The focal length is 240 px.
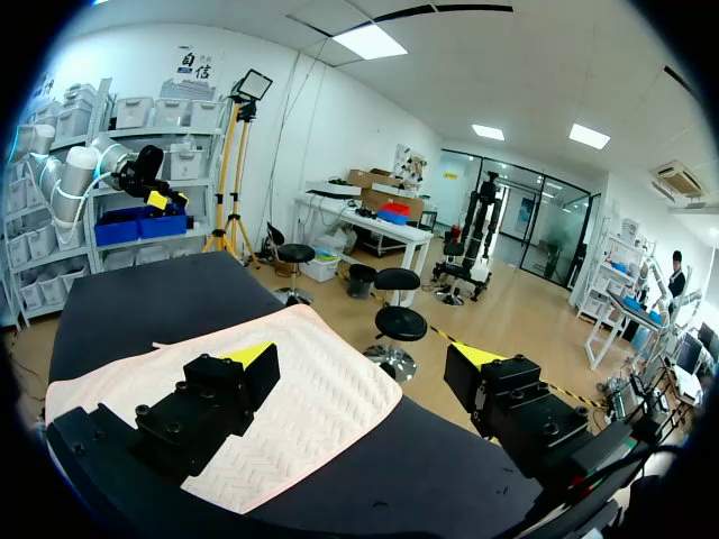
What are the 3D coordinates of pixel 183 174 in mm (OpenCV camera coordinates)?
(-1382, -704, 1307)

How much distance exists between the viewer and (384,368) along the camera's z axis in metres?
1.32

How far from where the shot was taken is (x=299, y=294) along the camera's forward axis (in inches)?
79.21

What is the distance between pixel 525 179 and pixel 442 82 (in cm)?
271.9

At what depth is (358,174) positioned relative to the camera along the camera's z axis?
9.235ft

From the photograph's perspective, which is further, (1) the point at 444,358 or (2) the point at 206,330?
(1) the point at 444,358

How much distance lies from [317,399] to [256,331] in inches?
8.26

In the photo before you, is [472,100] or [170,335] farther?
[472,100]

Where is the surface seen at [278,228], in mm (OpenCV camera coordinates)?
(-954, -422, 2452)

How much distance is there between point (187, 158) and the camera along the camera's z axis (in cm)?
126.9

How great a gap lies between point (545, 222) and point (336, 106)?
4.06m

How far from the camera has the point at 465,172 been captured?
4264 mm

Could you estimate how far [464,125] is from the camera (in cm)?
300.6

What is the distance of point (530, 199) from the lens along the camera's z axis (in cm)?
356.5

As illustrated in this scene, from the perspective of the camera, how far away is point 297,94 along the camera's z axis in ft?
6.21

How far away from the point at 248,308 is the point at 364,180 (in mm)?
2604

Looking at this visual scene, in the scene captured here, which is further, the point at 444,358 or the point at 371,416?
the point at 444,358

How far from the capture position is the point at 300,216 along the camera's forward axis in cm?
259.0

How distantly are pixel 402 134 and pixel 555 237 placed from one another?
3.37 metres

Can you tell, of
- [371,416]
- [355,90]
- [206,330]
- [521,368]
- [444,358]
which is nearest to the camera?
[521,368]

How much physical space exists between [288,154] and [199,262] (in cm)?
188.1

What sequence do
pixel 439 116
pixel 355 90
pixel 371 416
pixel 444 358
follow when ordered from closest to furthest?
1. pixel 371 416
2. pixel 444 358
3. pixel 355 90
4. pixel 439 116

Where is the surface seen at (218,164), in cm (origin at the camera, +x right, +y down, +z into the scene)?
(-120.3, -84.1, 153.9)
